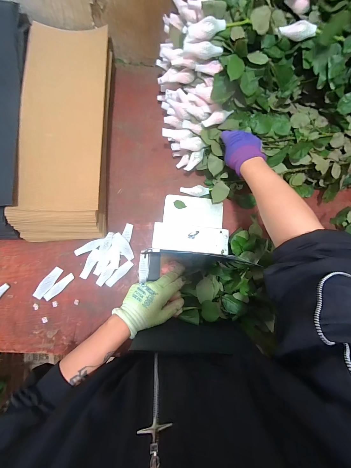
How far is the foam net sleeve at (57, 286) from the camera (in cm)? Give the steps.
Endpoints: (44, 299), (73, 276)
True size ≈ 10.1 cm
Size in pixels = √((73 - 44)² + (299 - 276)²) = 37 px
Focal length ≈ 190 px
Depth = focal length × true size / size in pixels = 190 × 10.1 / 37 = 51.9 cm
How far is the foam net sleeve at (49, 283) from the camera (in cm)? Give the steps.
Endpoints: (61, 268), (34, 297)
True size ≈ 10.6 cm
Size in pixels = √((61 - 34)² + (297 - 268)²) = 40 px
Depth = focal length × true size / size in pixels = 190 × 10.6 / 40 = 50.4 cm
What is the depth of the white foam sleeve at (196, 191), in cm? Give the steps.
Endpoints: (179, 191), (209, 191)
True size ≈ 8.9 cm
Size in pixels = 209 - 179 = 30 px
Depth = focal length × true size / size in pixels = 190 × 8.9 / 30 = 56.4 cm
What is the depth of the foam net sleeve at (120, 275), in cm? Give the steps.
Endpoints: (131, 261), (107, 286)
True size ≈ 9.6 cm
Size in pixels = √((131 - 107)² + (286 - 261)²) = 35 px
Depth = focal length × true size / size in pixels = 190 × 9.6 / 35 = 52.1 cm
